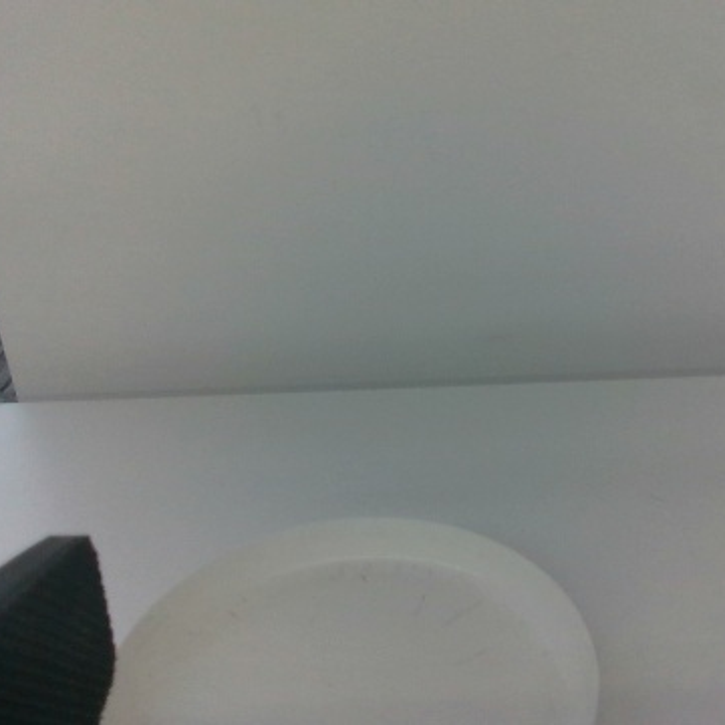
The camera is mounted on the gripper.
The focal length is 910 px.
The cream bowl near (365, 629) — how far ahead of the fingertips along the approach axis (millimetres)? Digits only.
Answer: 214
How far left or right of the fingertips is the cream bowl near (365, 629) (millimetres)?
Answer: 29 left
